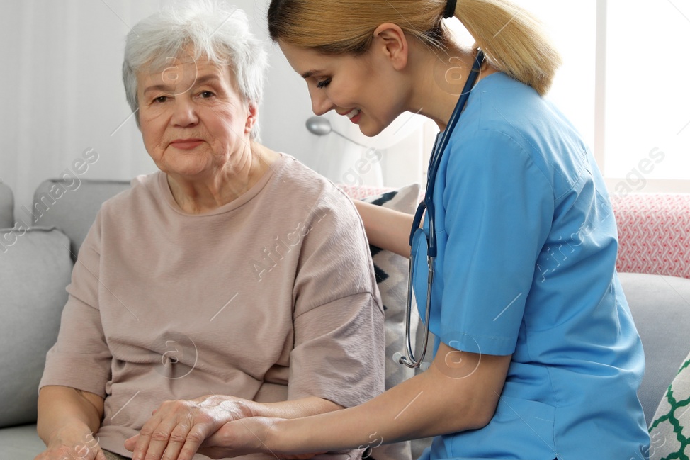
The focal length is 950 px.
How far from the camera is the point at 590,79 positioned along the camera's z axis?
2572 millimetres

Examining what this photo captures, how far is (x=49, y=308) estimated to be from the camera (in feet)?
7.05

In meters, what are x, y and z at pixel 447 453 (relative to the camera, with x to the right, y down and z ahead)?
(0.14, 0.30, 1.28)

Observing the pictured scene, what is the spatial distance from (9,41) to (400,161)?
54.6 inches

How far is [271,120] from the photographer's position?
2.82 m

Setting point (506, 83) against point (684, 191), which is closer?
point (506, 83)

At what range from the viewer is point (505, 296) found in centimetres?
116

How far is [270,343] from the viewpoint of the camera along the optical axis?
5.35ft

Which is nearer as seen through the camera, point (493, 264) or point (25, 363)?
point (493, 264)

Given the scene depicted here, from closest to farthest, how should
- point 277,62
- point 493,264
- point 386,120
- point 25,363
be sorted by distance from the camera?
1. point 493,264
2. point 386,120
3. point 25,363
4. point 277,62

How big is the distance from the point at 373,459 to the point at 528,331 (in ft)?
2.02

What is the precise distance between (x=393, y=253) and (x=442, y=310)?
63 centimetres

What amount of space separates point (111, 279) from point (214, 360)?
263 millimetres

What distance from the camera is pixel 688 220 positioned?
1818mm

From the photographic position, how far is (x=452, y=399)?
1.21 metres

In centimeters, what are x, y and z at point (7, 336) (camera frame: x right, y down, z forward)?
(-74, 23, 206)

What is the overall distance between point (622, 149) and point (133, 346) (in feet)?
4.84

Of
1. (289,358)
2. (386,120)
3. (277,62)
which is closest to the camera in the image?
(386,120)

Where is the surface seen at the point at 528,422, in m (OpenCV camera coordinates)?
(0.23, 0.24, 1.20)

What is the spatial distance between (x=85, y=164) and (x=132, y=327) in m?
1.48

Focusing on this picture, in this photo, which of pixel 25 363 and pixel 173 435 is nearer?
pixel 173 435

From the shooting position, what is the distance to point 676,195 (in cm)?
191

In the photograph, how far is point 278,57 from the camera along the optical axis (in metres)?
2.84
